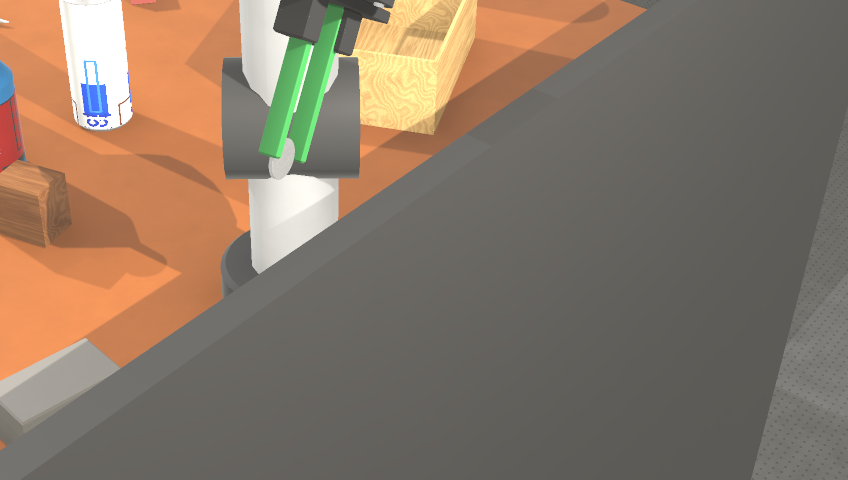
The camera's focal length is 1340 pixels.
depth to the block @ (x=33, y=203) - 1.060 m
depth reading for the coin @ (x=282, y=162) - 0.614 m
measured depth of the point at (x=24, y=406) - 0.875 m
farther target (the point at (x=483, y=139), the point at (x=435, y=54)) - The point at (x=435, y=54)
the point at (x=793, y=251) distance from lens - 1.452 m
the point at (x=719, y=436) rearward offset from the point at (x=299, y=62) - 0.907 m
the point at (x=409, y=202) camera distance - 0.734 m
